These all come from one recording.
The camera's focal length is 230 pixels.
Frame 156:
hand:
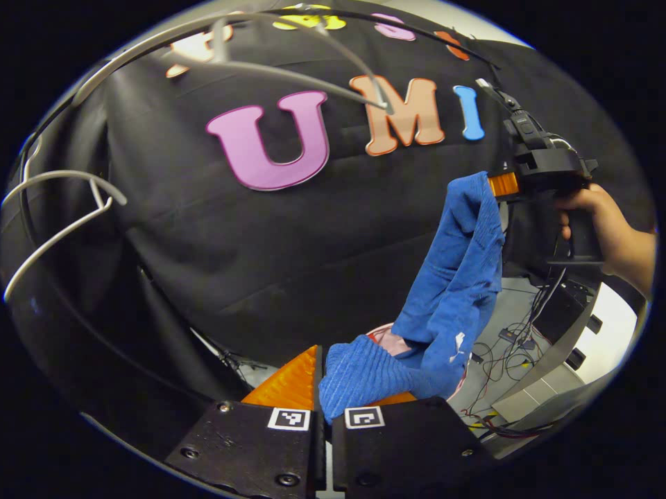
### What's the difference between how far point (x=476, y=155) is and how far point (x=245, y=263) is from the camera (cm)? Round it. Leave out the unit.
10

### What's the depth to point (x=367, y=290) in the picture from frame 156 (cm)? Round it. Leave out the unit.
76

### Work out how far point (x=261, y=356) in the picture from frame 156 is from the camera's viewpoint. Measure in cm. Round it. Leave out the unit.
73

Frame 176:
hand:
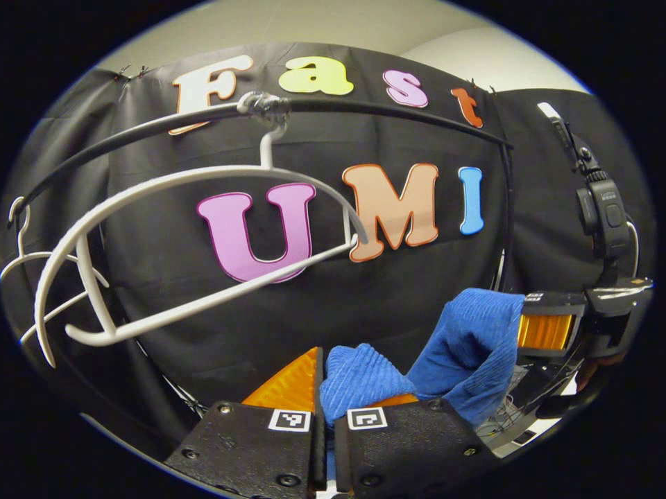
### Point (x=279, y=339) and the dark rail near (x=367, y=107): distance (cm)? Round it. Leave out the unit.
64

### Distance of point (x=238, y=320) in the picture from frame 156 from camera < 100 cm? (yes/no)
yes

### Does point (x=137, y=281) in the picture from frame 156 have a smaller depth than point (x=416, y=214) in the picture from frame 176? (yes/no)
yes

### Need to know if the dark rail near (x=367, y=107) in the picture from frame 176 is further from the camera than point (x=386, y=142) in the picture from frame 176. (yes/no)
no

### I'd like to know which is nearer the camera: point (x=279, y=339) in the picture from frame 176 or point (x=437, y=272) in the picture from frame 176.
point (x=279, y=339) in the picture from frame 176

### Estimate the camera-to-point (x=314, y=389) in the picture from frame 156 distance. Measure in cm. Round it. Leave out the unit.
8

